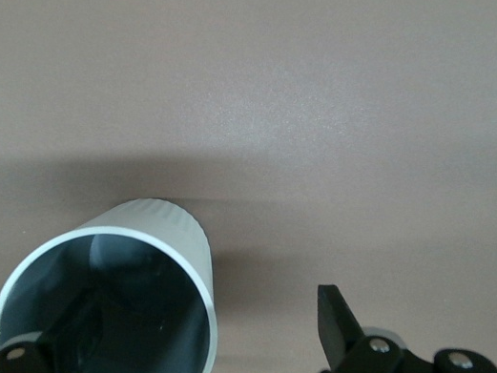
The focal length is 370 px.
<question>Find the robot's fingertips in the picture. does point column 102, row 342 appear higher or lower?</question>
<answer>lower</answer>
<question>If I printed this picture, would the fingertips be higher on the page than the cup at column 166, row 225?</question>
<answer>no</answer>
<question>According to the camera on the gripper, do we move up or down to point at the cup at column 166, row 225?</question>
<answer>up</answer>
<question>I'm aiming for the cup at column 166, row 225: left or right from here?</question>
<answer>left</answer>
